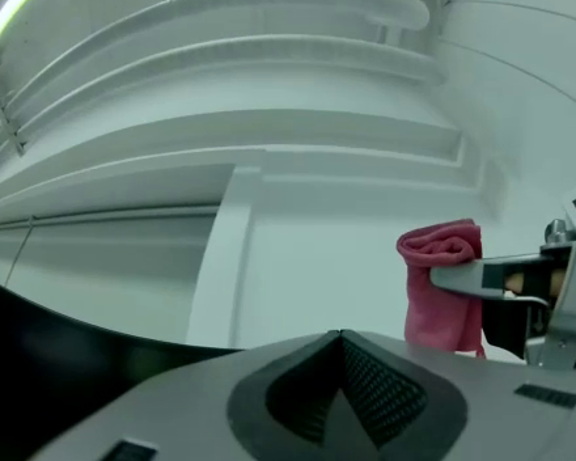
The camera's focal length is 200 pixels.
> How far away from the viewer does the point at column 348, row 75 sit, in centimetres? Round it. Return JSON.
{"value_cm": 99}
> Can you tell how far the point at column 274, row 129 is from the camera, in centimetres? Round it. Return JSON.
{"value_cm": 76}
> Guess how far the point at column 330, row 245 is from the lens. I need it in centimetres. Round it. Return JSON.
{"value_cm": 48}
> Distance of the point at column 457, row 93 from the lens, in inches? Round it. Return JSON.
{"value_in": 26}
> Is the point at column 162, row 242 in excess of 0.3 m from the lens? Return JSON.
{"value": true}
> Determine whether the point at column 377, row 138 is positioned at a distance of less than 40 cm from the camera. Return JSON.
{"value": false}
